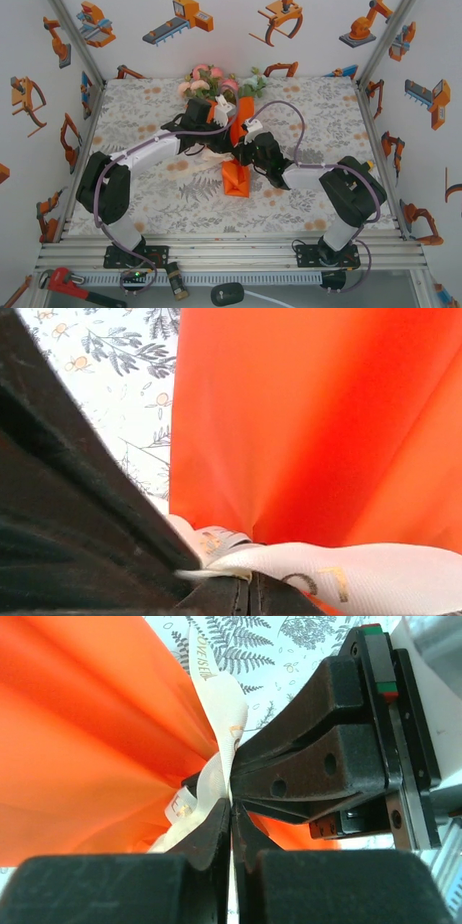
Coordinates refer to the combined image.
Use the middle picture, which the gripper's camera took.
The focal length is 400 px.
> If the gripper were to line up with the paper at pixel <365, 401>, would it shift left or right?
Right, that's it.
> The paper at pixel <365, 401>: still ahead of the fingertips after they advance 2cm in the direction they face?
yes
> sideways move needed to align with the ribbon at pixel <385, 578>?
3.4cm right, approximately.
